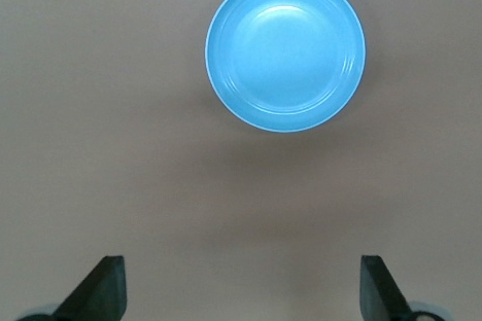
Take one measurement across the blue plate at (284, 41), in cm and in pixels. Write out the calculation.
Real span: about 19.6 cm
Opposite edges: (206, 51), (365, 51)
Apparent span = 365 - 206 = 159 px
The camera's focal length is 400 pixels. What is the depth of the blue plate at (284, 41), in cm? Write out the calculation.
Distance from the camera = focal length * real span / apparent span = 400 * 19.6 / 159 = 49.3 cm
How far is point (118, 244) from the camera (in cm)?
59.6
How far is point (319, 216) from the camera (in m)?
0.578
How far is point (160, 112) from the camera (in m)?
0.539
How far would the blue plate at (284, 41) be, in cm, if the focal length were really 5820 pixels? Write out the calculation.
Distance from the camera = focal length * real span / apparent span = 5820 * 19.6 / 159 = 717.4 cm
